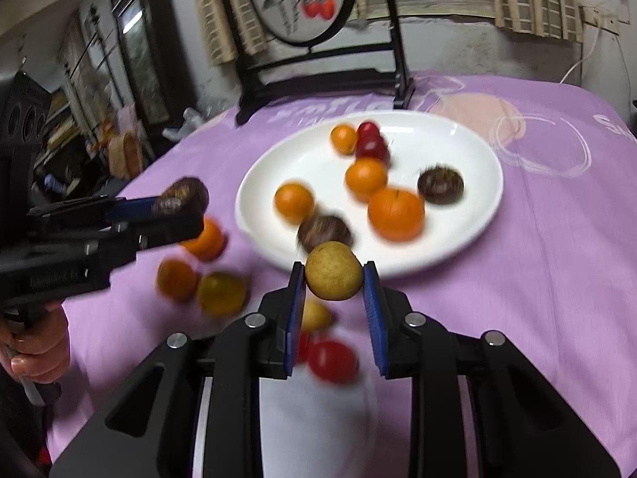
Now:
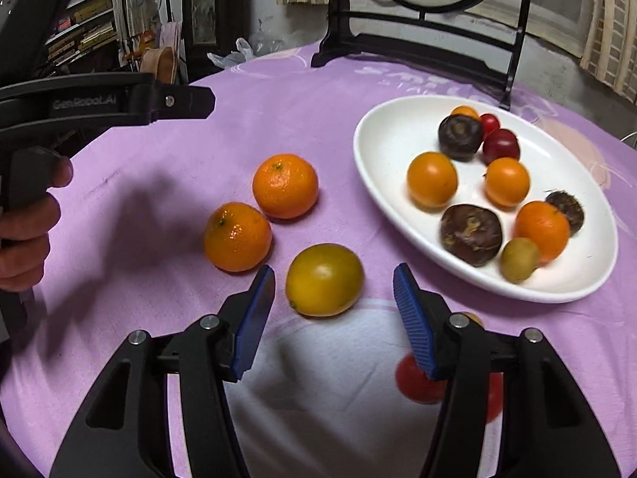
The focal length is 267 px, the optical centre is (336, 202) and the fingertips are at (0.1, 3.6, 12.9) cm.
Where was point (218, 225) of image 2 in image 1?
[160, 277]
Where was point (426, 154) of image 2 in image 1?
[283, 186]
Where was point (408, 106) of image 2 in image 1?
[293, 143]
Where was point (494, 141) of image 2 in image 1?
[363, 146]
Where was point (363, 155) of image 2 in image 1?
[244, 201]
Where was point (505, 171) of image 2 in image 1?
[359, 172]
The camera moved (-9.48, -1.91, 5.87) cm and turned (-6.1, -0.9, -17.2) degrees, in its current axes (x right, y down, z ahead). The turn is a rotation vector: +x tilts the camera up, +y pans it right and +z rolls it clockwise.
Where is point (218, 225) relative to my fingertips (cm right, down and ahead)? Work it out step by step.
Same point in image 1: (160, 277)
Lens distortion: too large to triangulate
Depth by eye ≈ 14.3 cm
Right of the camera ≈ -6.8 cm
Down from the camera ≈ 1.3 cm
From the fingertips = (right, down, depth) - fingertips = (-6.8, 1.3, 14.3) - (0.1, 3.6, 12.9) = (-6.9, -2.3, 1.4) cm
Is that point where the fingertips would close? no
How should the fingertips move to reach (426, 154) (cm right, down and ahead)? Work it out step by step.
Same point in image 1: (283, 186)
Lens distortion: small
Corrected for the turn = (283, 186) rotated by (6.1, 0.9, 17.2) degrees = (298, 143)
Parallax in x = 298 - 426 = -128 px
Pixels from centre = 298 - 336 = -38 px
Depth = (focal length × move right - pixels from centre × move ahead) / parallax = (267 × (-9.48) - (-38) × 5.87) / (-128) = (-2531.16 - (-223.06)) / (-128) = -2308.1 / (-128) = 18.0 cm
Right of the camera ≈ 6.4 cm
Down from the camera ≈ -3.4 cm
From the fingertips = (right, down, depth) - fingertips = (6.4, -3.4, 18.0) - (0.1, 3.6, 12.9) = (6.3, -7.0, 5.1) cm
Is that point where the fingertips would close? no
